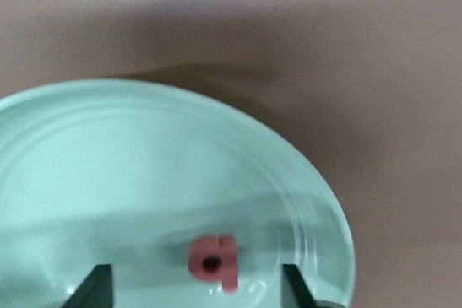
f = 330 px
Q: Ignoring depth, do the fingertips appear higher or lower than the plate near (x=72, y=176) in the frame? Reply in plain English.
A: In the frame, the fingertips appear lower than the plate near (x=72, y=176).
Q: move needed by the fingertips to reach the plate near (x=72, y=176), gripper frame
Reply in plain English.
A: The plate is 5.4 cm to the left, 5.3 cm up and 1.7 cm back.
